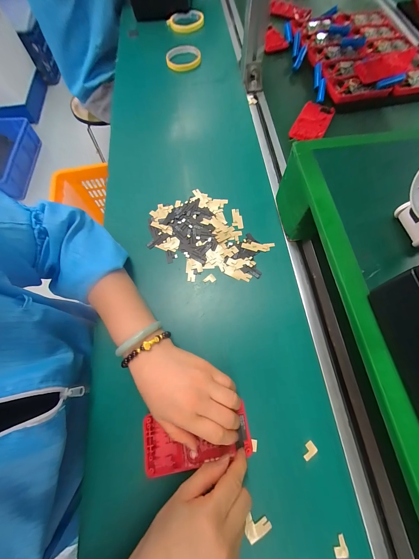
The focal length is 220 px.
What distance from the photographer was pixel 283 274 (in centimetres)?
70.2

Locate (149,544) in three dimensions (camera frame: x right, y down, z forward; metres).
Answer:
(-0.054, 0.237, 0.201)

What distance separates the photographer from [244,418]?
0.273 meters

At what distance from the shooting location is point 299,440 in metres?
0.629

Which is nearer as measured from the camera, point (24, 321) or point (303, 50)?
point (24, 321)

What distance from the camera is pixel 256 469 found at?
2.090 feet

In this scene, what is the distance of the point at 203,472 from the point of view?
0.231 metres

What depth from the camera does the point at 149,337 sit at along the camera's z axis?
0.823 feet

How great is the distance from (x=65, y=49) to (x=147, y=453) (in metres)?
1.142

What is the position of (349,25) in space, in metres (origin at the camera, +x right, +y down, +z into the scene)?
(0.333, -0.601, 0.532)

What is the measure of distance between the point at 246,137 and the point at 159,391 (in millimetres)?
899

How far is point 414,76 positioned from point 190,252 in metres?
0.589

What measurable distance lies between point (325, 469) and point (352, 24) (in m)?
1.086

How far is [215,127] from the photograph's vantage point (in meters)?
0.894

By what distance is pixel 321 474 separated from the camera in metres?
0.565

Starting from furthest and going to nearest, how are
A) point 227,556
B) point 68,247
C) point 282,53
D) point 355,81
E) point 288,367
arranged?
point 288,367, point 282,53, point 355,81, point 68,247, point 227,556

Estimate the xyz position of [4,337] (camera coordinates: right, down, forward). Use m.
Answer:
(-0.194, 0.055, 0.212)

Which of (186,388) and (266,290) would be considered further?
(266,290)

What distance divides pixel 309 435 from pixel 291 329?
0.291 meters

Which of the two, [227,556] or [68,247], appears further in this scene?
[68,247]

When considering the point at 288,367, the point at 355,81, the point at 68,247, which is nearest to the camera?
the point at 68,247

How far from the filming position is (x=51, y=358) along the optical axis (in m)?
0.250

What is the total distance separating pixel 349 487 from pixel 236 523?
0.498m
